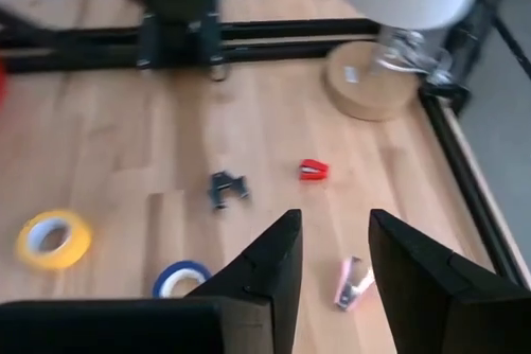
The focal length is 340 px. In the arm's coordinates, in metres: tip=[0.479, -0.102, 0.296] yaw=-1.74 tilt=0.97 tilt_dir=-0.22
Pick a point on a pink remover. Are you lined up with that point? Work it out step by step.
Pink remover: at (353, 283)
Going straight down, the gripper lands at: (296, 347)
Offset right in the image ≈ 0.064 m
Offset up in the image ≈ 0.066 m
Image right, in the arm's axes = (cos(yaw), sin(yaw)) = (cos(-1.74), sin(-1.74)) = (-0.168, -0.986)
Image up, in the arm's axes = (-sin(yaw), cos(yaw)) = (0.986, -0.168)
Move = offset right × image right + offset up × image up = 0.064 × (-0.168, -0.986) + 0.066 × (0.986, -0.168) = (0.054, -0.074) m
Target = tip + move = (0.479, -0.102) + (0.054, -0.074) = (0.533, -0.176) m
Distance to move = √(0.054² + (-0.074)²) = 0.092 m
Lined up (within 0.02 m)? 0.092 ≥ 0.02, so no
